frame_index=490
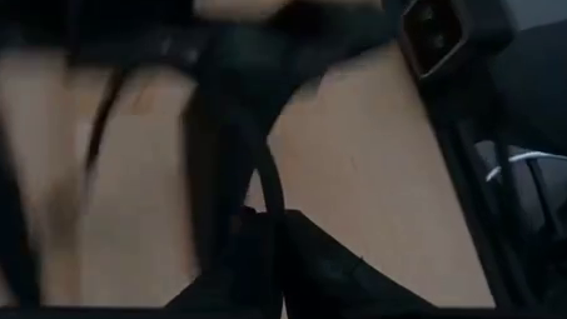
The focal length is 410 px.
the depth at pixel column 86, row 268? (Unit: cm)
Its depth is about 18.9 centimeters.
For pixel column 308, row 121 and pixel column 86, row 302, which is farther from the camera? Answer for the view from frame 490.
I'd go with pixel column 308, row 121.
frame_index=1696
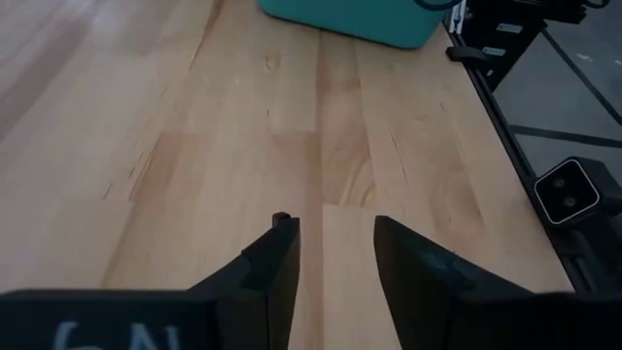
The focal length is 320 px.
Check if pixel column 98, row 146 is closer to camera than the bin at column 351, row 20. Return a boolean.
True
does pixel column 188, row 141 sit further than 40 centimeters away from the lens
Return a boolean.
False
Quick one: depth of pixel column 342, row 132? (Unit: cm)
Its depth is about 31.5 centimeters.
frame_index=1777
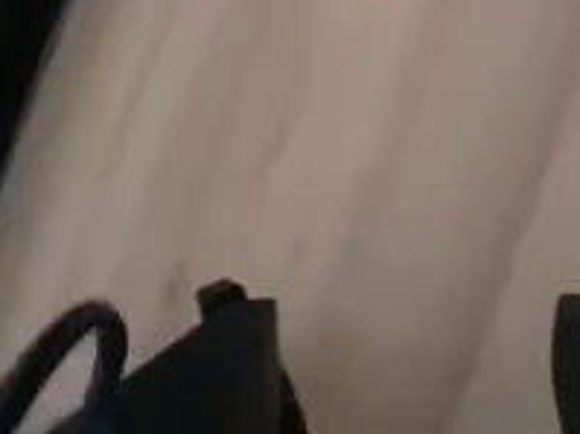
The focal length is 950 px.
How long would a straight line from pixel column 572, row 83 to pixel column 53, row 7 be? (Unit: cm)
The distance is about 12.9 centimeters.
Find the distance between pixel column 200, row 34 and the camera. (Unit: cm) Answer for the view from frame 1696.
About 38.5 centimeters from the camera.
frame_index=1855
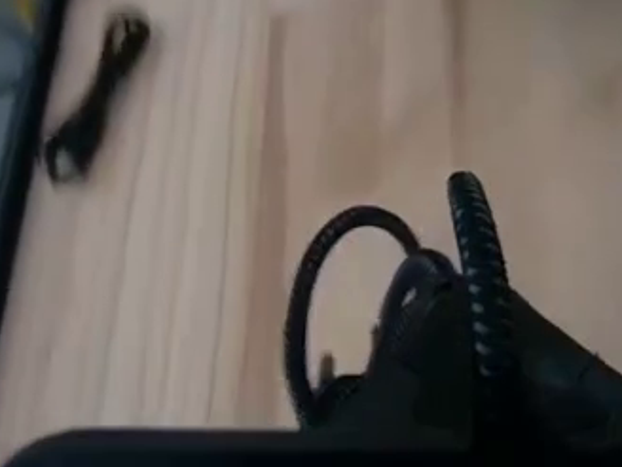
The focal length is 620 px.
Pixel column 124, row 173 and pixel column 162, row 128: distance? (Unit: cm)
About 4.5 centimeters, straight-line.
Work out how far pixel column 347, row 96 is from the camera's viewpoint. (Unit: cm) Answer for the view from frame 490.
24.7 centimeters, roughly.
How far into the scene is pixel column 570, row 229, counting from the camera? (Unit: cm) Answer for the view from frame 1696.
I'd say 26.8 centimeters.
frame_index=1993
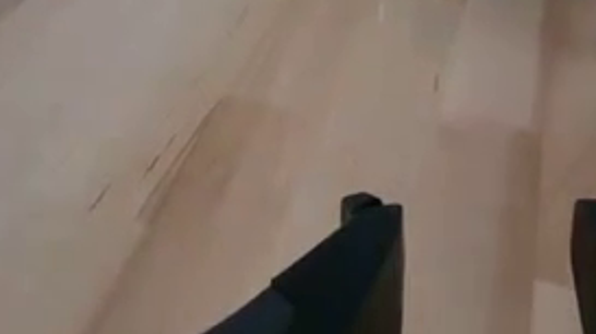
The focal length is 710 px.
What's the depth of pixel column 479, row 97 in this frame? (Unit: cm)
32.8 centimeters or so.
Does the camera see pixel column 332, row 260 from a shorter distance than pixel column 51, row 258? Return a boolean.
True
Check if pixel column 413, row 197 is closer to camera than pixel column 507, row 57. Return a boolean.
True
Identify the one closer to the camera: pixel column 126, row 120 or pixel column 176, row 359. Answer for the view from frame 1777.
Pixel column 176, row 359 is nearer the lens.
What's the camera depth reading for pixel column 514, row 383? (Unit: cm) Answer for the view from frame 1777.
13.4 centimeters from the camera.
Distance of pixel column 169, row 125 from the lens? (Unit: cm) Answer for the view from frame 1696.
Roughly 28.8 centimeters from the viewpoint.
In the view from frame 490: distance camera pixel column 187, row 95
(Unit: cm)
Somewhere near 22.8 centimeters.
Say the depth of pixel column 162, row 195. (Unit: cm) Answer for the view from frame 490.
The camera is 20.8 centimeters from pixel column 162, row 195.
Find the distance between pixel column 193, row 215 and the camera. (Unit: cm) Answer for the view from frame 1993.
27.8 centimeters from the camera.
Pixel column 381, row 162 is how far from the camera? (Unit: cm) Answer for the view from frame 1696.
It's 29.9 centimeters away.
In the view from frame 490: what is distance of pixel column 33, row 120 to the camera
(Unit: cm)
Roughly 21.4 centimeters.
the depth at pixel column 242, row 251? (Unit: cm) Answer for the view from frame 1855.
Somewhere near 39.4 centimeters.
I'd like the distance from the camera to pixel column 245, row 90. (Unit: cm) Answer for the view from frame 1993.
Around 32.7 centimeters.
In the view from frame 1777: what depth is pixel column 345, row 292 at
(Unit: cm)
Somewhere near 15.4 centimeters.
